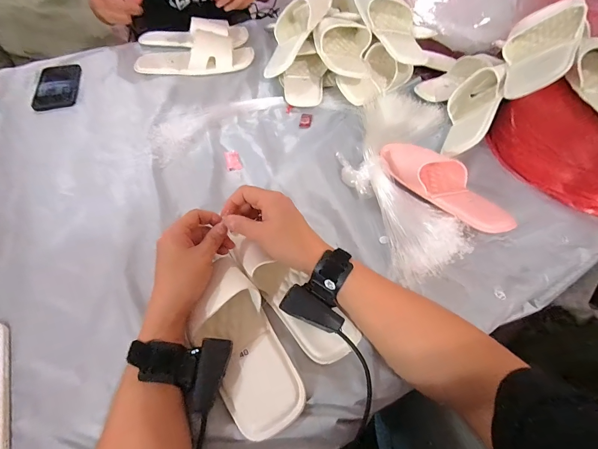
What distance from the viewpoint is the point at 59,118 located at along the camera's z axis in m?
0.623

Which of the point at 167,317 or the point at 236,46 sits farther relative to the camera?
the point at 236,46

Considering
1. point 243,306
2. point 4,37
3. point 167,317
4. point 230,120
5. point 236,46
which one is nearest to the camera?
point 167,317

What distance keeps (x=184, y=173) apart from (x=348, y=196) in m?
0.274

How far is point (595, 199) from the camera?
0.493m

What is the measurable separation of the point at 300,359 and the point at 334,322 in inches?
2.39

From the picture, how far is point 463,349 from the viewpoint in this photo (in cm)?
31.8

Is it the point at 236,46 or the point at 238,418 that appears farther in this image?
the point at 236,46

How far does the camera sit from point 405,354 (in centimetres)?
33.5

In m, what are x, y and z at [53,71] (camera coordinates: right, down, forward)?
(-0.558, -0.347, 0.712)

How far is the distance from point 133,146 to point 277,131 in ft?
0.866

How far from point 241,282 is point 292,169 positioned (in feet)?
0.767

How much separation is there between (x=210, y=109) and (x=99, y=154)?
22.3 cm

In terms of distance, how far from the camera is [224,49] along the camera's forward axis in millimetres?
726

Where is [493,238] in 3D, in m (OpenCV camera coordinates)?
(0.288, 0.021, 0.464)

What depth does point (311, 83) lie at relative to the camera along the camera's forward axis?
26.55 inches

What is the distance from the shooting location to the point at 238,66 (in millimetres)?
735

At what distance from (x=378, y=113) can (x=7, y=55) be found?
1731mm

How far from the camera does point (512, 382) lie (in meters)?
0.714

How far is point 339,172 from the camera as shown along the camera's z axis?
52.2cm

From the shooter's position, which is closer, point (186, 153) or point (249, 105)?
point (186, 153)

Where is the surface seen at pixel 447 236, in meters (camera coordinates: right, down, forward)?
(0.197, 0.016, 0.415)

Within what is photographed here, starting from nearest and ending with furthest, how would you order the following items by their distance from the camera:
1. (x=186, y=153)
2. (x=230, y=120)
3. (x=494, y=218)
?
(x=494, y=218), (x=186, y=153), (x=230, y=120)
